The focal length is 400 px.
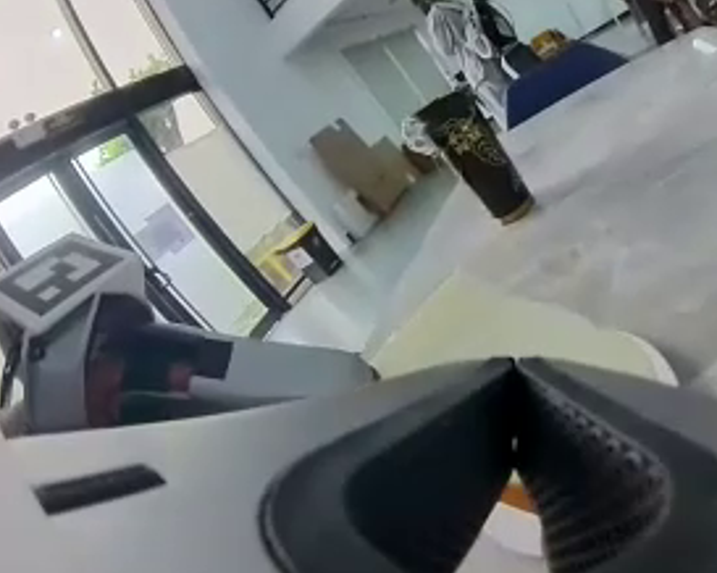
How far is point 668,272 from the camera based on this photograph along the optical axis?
0.243 m

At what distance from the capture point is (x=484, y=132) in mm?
451

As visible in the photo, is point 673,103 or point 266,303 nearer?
point 673,103

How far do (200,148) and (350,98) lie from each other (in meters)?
2.083

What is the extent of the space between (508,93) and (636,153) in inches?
25.44

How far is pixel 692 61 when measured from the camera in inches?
16.73

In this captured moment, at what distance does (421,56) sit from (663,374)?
6857mm

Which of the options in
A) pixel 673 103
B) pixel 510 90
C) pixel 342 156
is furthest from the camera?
pixel 342 156

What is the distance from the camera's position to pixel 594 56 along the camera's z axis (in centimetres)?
76.5

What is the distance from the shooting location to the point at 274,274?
14.486 feet

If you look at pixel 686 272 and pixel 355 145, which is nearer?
pixel 686 272

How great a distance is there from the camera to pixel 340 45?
5144mm

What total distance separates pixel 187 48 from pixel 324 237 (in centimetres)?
252.9

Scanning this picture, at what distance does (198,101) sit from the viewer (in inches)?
166.70

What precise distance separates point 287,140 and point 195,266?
5.434 feet

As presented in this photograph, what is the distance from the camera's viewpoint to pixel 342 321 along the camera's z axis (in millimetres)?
3067

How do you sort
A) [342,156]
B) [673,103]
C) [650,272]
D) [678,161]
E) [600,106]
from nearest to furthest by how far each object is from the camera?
[650,272] → [678,161] → [673,103] → [600,106] → [342,156]

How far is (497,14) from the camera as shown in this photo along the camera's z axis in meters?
2.075

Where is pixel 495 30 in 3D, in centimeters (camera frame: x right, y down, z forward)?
(78.0, -161.5, 206.8)

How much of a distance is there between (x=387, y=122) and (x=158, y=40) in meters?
3.090

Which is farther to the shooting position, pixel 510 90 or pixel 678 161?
pixel 510 90

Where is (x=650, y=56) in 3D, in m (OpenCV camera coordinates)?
(0.580, -0.460, 0.567)

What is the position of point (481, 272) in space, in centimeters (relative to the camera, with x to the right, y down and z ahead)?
(14.5, -1.4, 46.8)
